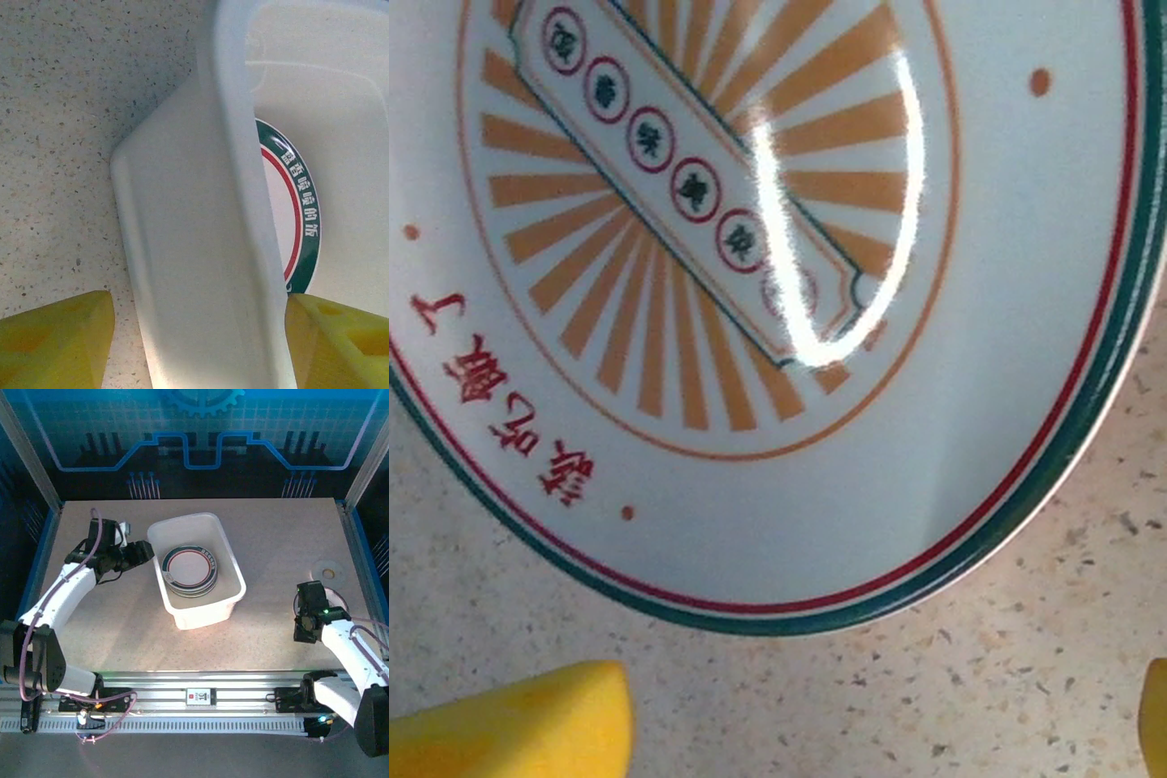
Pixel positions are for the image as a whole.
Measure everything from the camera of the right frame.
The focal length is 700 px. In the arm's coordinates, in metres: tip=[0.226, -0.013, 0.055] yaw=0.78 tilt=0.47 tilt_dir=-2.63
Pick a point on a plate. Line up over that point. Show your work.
Plate: at (750, 269)
Spot straight below the gripper: (959, 594)
Offset right in the image ~ -0.046 m
Offset up in the image ~ 0.050 m
Image right, in the arm's axes = (cos(yaw), sin(yaw)) = (cos(0.78), sin(0.78)) = (0.711, 0.703)
Image up, in the arm's axes = (-sin(yaw), cos(yaw)) = (-0.703, 0.711)
Move = offset right * image right + offset up * image up = -0.046 * (0.711, 0.703) + 0.050 * (-0.703, 0.711) = (-0.068, 0.003) m
New position = tip + move = (0.226, -0.013) + (-0.068, 0.003) = (0.158, -0.010) m
Distance to move = sqrt((-0.068)**2 + 0.003**2) = 0.068 m
Lined up to begin with (within 0.02 m)? 0.068 >= 0.02, so no
